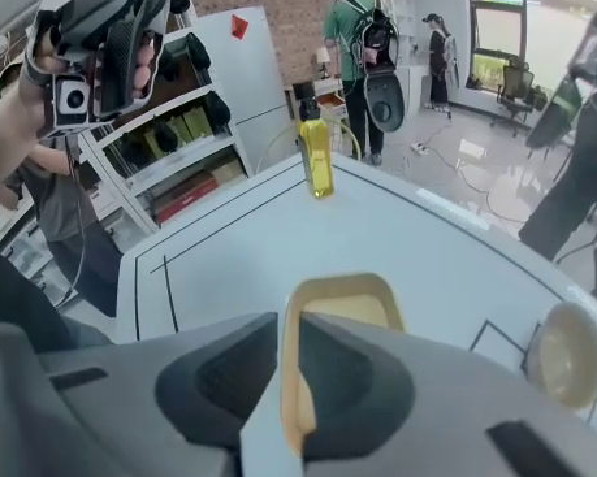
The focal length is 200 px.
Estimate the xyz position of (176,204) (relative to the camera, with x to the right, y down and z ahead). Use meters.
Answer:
(-1.080, -0.281, 1.534)

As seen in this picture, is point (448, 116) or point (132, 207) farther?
point (448, 116)

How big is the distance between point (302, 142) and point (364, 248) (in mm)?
198

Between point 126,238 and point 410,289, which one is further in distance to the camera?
point 126,238

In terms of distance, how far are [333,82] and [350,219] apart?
7.174ft

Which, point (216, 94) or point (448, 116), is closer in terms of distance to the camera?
point (216, 94)

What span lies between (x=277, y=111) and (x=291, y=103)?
0.652 m

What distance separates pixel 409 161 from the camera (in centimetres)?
169.4

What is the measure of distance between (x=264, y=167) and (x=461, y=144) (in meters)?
2.237

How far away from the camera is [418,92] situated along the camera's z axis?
2.256 m

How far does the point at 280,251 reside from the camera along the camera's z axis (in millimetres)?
309

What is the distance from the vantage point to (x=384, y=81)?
3.789 feet

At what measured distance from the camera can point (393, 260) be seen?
260 mm

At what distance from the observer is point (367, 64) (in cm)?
103.9

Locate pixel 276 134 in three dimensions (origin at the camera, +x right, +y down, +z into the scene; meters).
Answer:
(-0.194, -0.928, 1.595)

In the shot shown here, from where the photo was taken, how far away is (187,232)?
38.2 centimetres

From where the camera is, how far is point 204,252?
0.335 m
